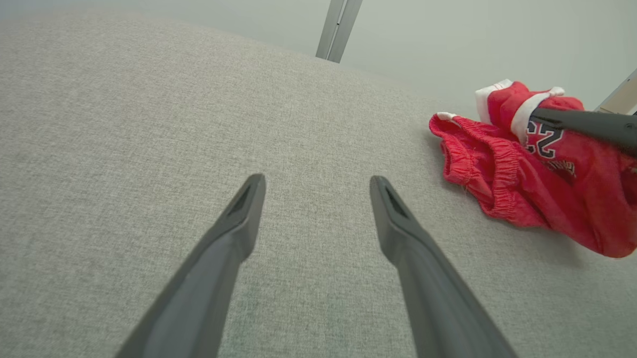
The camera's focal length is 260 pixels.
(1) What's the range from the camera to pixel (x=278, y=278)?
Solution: Somewhere near 15.7 cm.
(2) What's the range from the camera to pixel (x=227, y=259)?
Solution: Somewhere near 7.1 cm.
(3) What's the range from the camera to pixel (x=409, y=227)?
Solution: Somewhere near 7.9 cm.
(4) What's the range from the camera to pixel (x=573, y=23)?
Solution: Somewhere near 70.2 cm.
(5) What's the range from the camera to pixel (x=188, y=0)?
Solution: Somewhere near 61.1 cm.
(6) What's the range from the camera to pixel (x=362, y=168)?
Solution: Somewhere near 23.4 cm.
